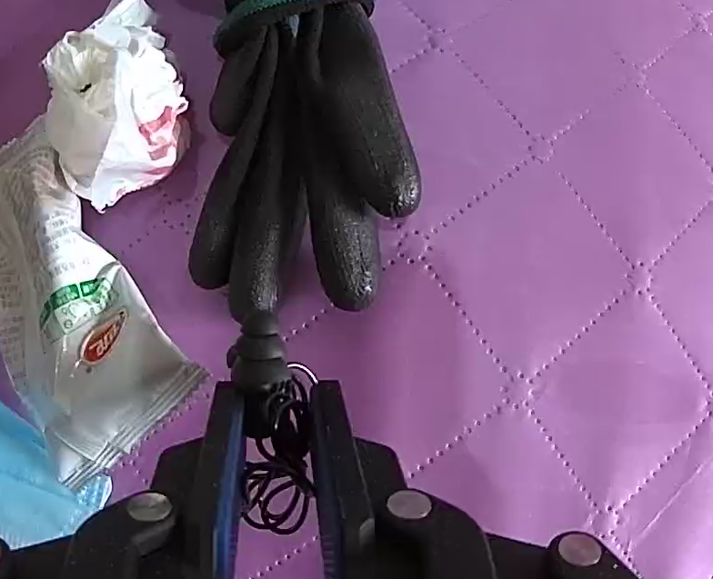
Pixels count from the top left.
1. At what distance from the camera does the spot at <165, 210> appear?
191 millimetres
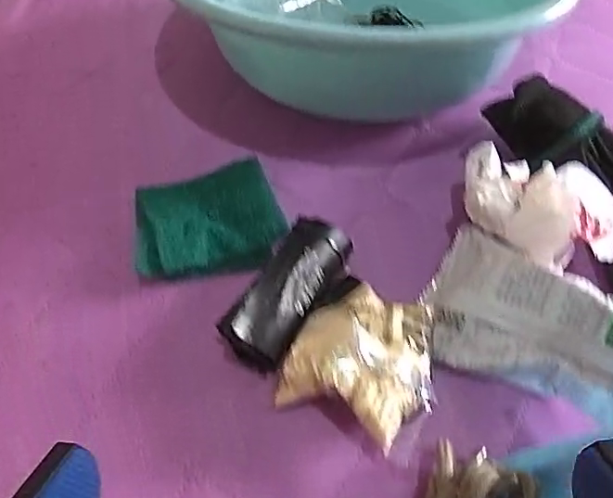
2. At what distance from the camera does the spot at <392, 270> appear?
291 millimetres
